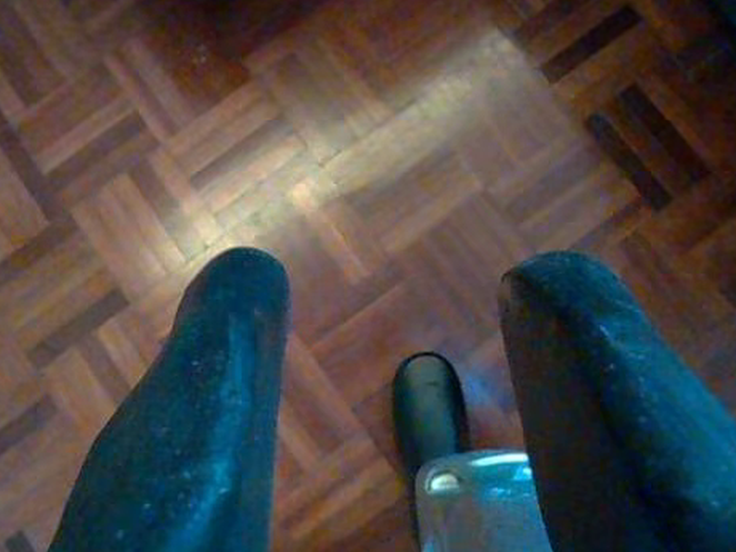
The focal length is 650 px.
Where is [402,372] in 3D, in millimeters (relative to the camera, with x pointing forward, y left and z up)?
(667, -34, -98)

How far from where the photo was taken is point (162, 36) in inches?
27.91

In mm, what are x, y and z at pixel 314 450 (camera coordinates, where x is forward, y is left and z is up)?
(666, 56, -178)

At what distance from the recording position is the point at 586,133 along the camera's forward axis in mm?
698

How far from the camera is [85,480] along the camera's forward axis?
60 millimetres

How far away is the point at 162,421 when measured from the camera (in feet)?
0.20

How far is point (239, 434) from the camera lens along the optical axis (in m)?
0.06

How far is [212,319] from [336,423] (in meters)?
0.61

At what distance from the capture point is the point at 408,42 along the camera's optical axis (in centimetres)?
70.6

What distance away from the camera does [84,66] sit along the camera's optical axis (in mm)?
706

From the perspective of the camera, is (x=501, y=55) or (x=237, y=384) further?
(x=501, y=55)

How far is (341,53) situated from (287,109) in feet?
0.29

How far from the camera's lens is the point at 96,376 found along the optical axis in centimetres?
67.3

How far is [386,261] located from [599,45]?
338mm

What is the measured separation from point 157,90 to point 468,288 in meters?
0.41

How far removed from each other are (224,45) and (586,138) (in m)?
0.41

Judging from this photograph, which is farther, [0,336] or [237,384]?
[0,336]

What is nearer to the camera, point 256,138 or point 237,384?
point 237,384

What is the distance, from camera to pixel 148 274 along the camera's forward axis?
0.69 m

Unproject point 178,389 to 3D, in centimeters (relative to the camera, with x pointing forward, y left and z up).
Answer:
(6.4, 1.9, -1.1)

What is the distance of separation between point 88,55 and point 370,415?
19.99 inches
